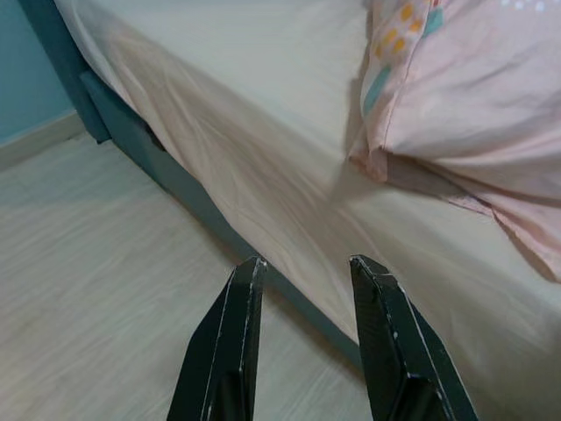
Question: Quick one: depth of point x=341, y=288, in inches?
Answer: Approximately 18.2 inches

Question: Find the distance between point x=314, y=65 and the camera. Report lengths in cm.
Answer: Approximately 45.9 centimeters

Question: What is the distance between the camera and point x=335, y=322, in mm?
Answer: Approximately 486 millimeters

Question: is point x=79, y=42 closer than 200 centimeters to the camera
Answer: Yep

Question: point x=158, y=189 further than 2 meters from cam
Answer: Nope

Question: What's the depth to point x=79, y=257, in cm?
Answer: Approximately 80.0 centimeters

